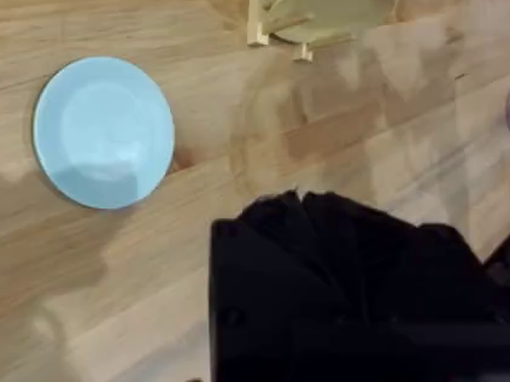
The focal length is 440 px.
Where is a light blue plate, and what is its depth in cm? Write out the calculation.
Location: (103, 124)
Edges: (104, 57), (104, 207)
Size in pixels = 207 - 57 = 150 px
Actual size ≈ 11.4 cm
Depth = focal length · actual size / size in pixels = 440 · 11.4 / 150 = 33.4 cm
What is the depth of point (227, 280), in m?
0.141
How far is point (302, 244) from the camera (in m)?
0.159
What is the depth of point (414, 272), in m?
0.142
